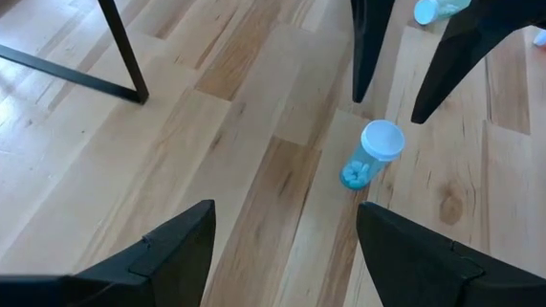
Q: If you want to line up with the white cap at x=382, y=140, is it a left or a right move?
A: right
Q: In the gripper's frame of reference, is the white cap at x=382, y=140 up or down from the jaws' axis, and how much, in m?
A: up by 0.003 m
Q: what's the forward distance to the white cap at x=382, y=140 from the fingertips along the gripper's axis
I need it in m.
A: 0.088 m
